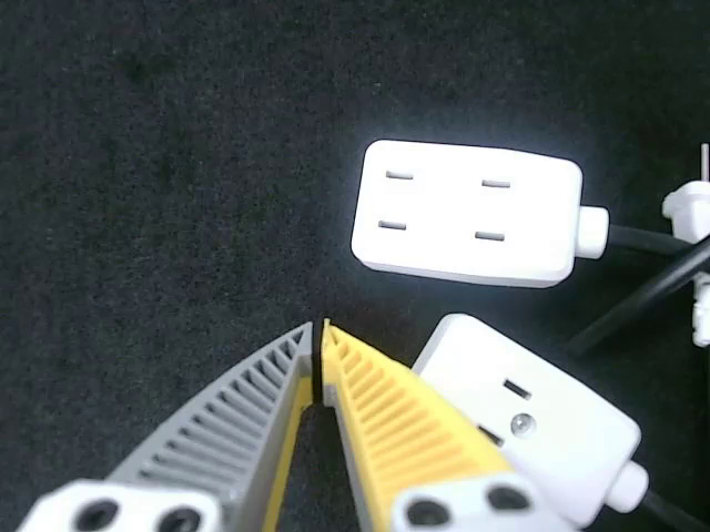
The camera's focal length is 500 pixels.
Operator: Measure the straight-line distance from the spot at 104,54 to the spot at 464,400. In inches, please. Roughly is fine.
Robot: 5in
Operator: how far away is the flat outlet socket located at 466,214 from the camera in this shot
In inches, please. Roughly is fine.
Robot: 5in
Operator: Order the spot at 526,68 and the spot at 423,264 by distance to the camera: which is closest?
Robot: the spot at 423,264
